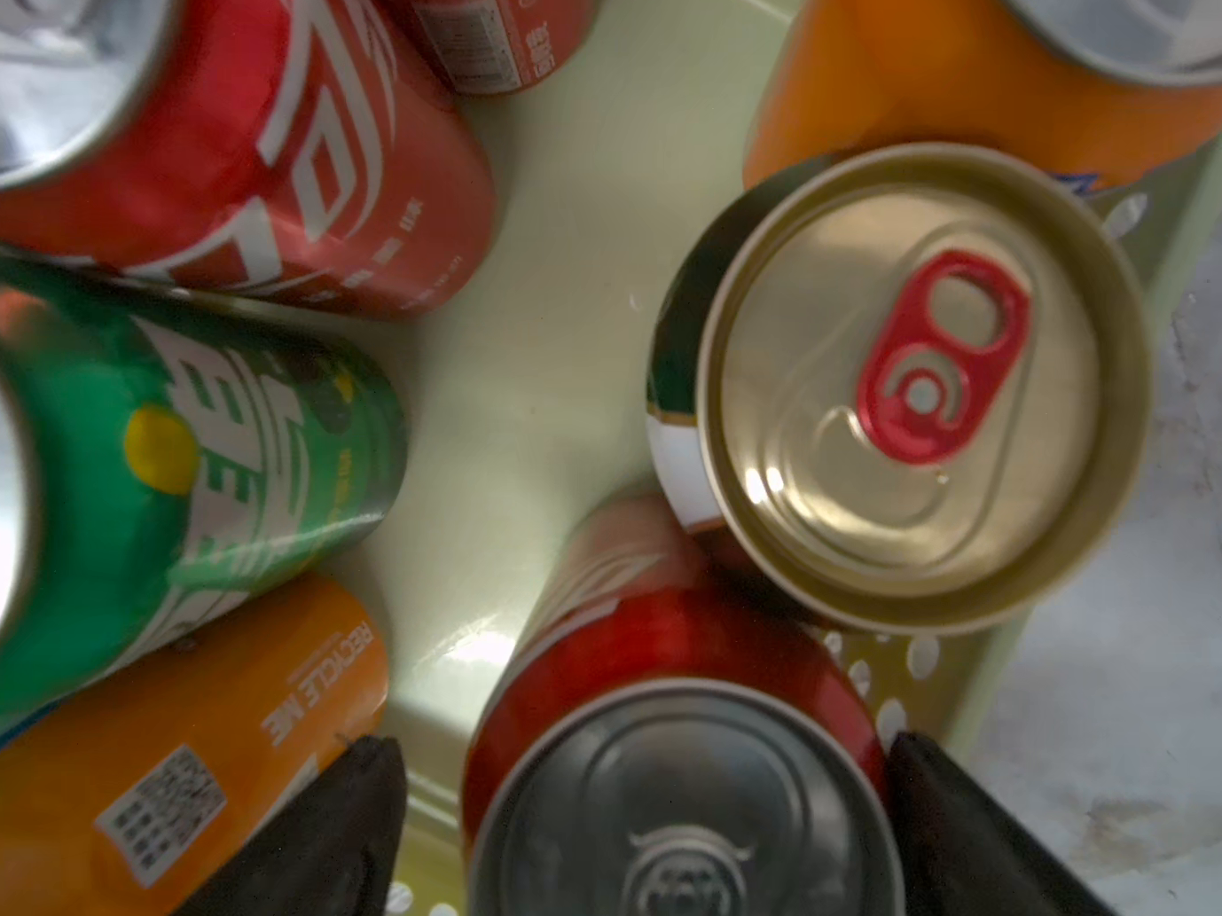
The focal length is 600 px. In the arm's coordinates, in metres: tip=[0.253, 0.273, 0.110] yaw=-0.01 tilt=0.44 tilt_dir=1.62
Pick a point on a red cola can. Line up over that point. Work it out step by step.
Red cola can: at (677, 825)
Going straight down, the gripper lands at: (649, 766)
Error right in the image ≈ 0.004 m
Error up in the image ≈ 0.005 m (measured parallel to the ground, though from here the point appears below the landing spot)
Image right, in the arm's axes = (cos(yaw), sin(yaw)) = (cos(-0.01), sin(-0.01)) = (1.000, -0.010)
Image up, in the arm's axes = (-sin(yaw), cos(yaw)) = (0.010, 1.000)
Move = error right * image right + error up * image up = 0.004 * (1.000, -0.010) + 0.005 * (0.010, 1.000) = (0.004, 0.005) m
Goal = tip + move = (0.253, 0.273) + (0.004, 0.005) = (0.257, 0.278) m
Distance to move = sqrt(0.004^2 + 0.005^2) = 0.006 m
Lined up before the move (within 0.02 m)? 0.006 < 0.02, so yes
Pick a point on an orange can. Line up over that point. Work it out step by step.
Orange can: at (45, 829)
Going straight down, the gripper lands at: (649, 766)
Error right in the image ≈ -0.088 m
Error up in the image ≈ -0.004 m
Image right, in the arm's axes = (cos(yaw), sin(yaw)) = (cos(-0.01), sin(-0.01)) = (1.000, -0.010)
Image up, in the arm's axes = (-sin(yaw), cos(yaw)) = (0.010, 1.000)
Move = error right * image right + error up * image up = -0.088 * (1.000, -0.010) + (-0.004) * (0.010, 1.000) = (-0.088, -0.003) m
Goal = tip + move = (0.253, 0.273) + (-0.088, -0.003) = (0.165, 0.270) m
Distance to move = sqrt((-0.088)^2 + (-0.003)^2) = 0.088 m
Lined up before the move (within 0.02 m)? 0.088 >= 0.02, so no
